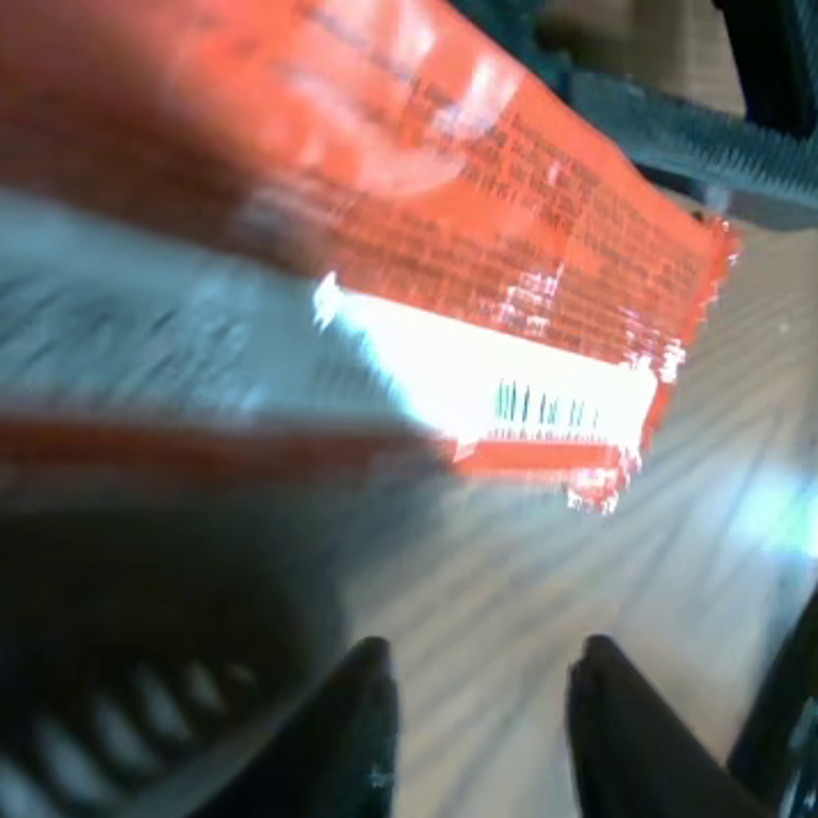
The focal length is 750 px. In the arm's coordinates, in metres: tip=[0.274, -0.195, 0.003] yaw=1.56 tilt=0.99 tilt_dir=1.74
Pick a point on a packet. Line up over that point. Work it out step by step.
Packet: pixel (518, 253)
Spot straight below the gripper: (372, 633)
Error right in the image ≈ 0.022 m
Error up in the image ≈ 0.051 m
Image right, in the arm's axes = (cos(yaw), sin(yaw)) = (cos(1.56), sin(1.56)) = (0.011, 1.000)
Image up, in the arm's axes = (-sin(yaw), cos(yaw)) = (-1.000, 0.011)
Move = error right * image right + error up * image up = 0.022 * (0.011, 1.000) + 0.051 * (-1.000, 0.011) = (-0.051, 0.023) m
Target = tip + move = (0.274, -0.195) + (-0.051, 0.023) = (0.223, -0.172) m
Distance to move = sqrt((-0.051)^2 + 0.023^2) = 0.056 m
Lined up already (within 0.02 m)? 0.056 >= 0.02, so no
